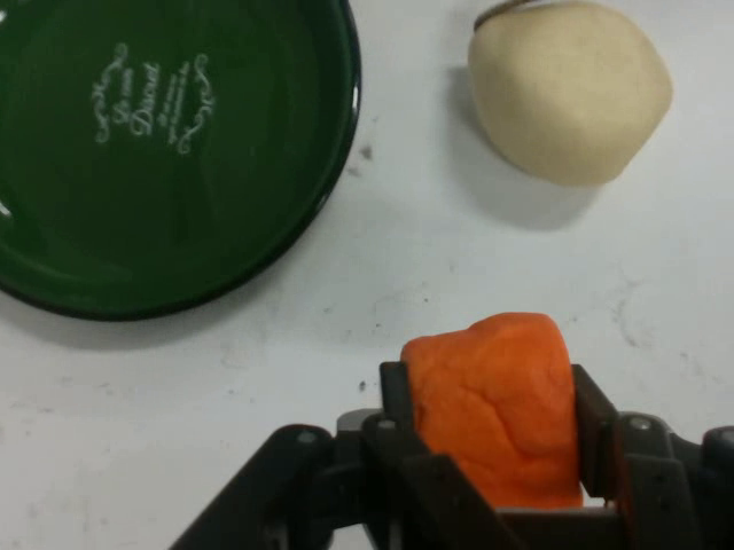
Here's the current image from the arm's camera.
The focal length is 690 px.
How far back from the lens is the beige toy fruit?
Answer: around 11.0 inches
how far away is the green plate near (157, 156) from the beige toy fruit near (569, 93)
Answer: around 7.9 inches
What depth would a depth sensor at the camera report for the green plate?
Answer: around 13.9 inches
